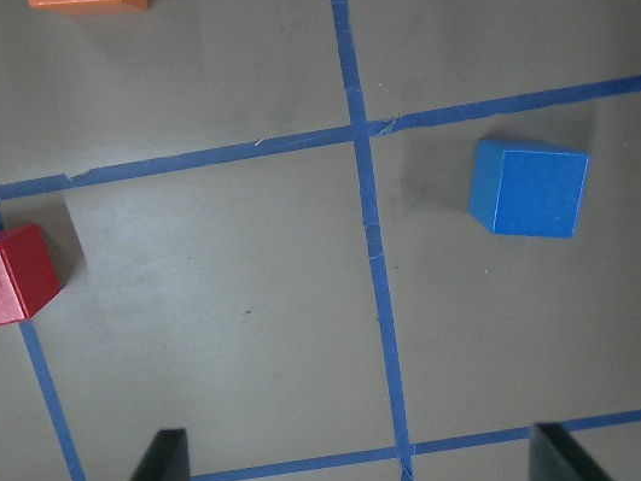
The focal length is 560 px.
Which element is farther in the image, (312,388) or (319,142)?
(312,388)

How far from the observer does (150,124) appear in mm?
349

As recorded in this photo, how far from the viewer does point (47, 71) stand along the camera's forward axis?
1.111 feet

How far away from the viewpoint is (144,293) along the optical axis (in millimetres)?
381

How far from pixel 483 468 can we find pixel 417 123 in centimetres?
26.5

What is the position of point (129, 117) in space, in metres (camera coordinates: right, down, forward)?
(-0.119, -0.077, 0.347)

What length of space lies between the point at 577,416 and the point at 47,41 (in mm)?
441

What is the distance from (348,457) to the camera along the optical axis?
0.42 m

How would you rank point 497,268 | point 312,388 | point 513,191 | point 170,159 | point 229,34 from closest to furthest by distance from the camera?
point 513,191, point 229,34, point 170,159, point 497,268, point 312,388

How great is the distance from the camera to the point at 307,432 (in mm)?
414

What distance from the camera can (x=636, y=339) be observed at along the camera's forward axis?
0.40 m

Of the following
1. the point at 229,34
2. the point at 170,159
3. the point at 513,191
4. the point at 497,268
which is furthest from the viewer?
the point at 497,268

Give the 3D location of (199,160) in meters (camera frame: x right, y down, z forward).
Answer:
(-0.077, -0.051, 0.355)

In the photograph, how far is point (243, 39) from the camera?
0.34 meters

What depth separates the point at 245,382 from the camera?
0.40 metres

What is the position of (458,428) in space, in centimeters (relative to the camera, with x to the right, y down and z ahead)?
(10.2, 13.9, 41.5)

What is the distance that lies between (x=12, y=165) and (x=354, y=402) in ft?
0.92

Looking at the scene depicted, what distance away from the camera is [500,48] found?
338 millimetres

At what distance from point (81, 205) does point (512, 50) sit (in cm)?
28.9

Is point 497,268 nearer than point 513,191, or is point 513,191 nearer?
point 513,191

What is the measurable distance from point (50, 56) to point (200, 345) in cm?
21.0

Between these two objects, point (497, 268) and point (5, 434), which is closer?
point (497, 268)

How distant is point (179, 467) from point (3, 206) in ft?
0.97
